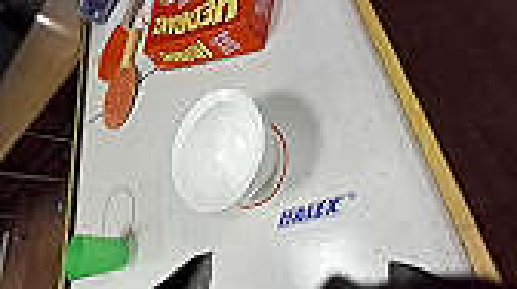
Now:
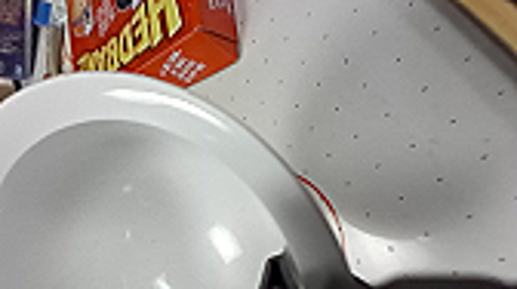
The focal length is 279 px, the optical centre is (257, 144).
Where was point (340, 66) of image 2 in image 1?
[316, 67]
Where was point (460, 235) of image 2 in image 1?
[343, 170]
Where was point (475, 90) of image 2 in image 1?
[373, 95]
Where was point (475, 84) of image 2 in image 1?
[374, 92]
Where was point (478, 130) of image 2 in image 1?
[368, 116]
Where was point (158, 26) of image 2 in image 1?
[220, 12]
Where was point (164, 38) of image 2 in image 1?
[221, 21]
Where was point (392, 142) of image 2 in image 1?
[328, 115]
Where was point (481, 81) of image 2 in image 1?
[377, 91]
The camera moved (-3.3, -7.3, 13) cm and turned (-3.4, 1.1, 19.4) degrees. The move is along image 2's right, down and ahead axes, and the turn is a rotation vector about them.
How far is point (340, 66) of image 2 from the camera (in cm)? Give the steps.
Same point in image 1: (316, 67)
Lens distortion: small
With the camera's turn undone = (316, 67) rotated by (3.4, -1.1, -19.4) degrees = (279, 35)
Disparity in x = 279 − 340 = -61 px
Pixels from centre = 279 − 257 = 22 px
Depth = (focal length × move right − pixels from centre × move ahead) ÷ disparity = (279 × (-3.3) − 22 × 13) ÷ (-61) = (-920.7 − 286) ÷ (-61) = -1206.7 ÷ (-61) = 19.8 cm
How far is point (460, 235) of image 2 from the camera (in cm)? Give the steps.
Same point in image 1: (343, 170)
Lens distortion: small
With the camera's turn undone = (343, 170) rotated by (3.4, -1.1, -19.4) degrees = (338, 125)
Disparity in x = 338 − 460 = -122 px
Pixels from centre = 338 − 257 = 81 px
Depth = (focal length × move right − pixels from centre × move ahead) ÷ disparity = (279 × (-3.3) − 81 × 13) ÷ (-122) = (-920.7 − 1053) ÷ (-122) = -1973.7 ÷ (-122) = 16.2 cm
